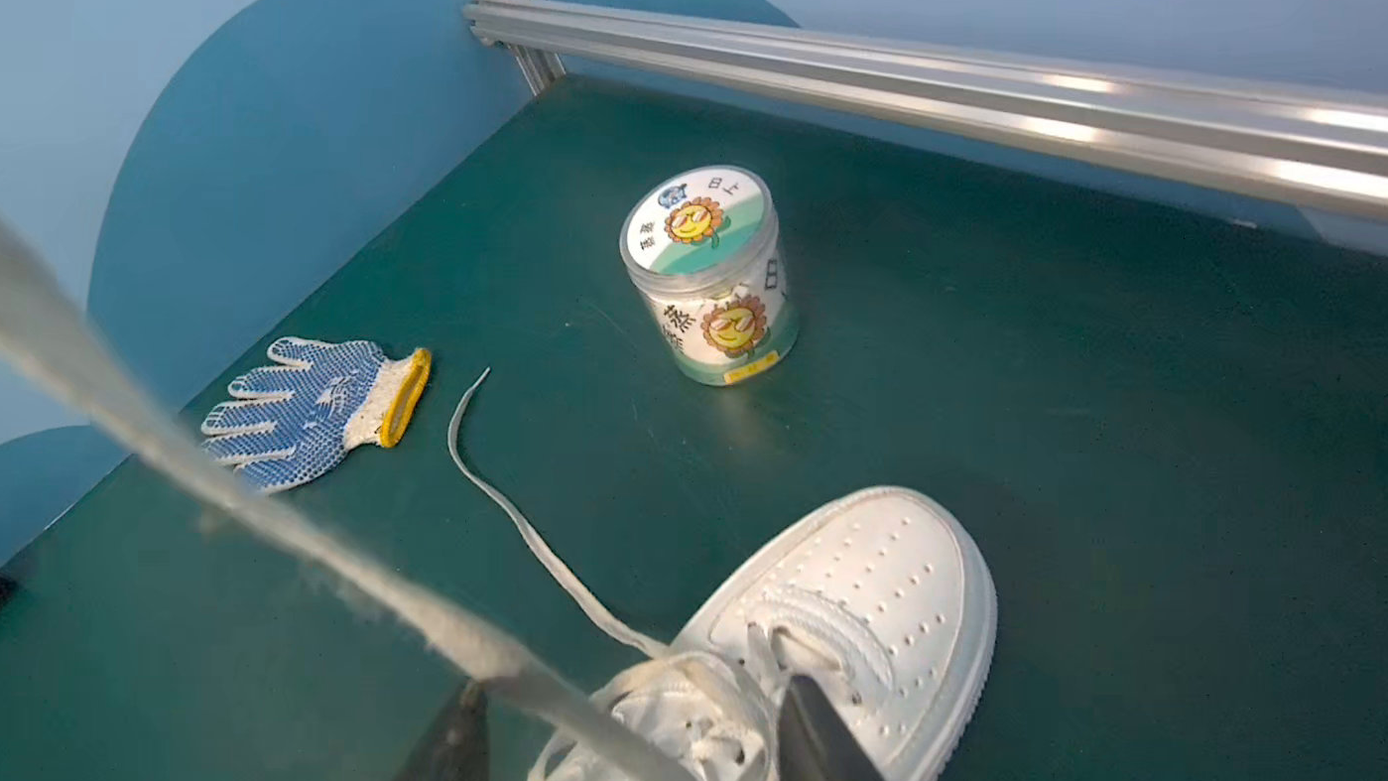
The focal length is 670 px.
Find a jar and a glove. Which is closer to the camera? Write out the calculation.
Jar: pixel (703, 255), depth: about 33.1 cm
Glove: pixel (332, 400), depth: about 50.7 cm
Compare the depths: 33.1 < 50.7
Answer: jar
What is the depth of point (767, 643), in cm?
22.8
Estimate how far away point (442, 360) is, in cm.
50.0
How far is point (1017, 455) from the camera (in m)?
0.299
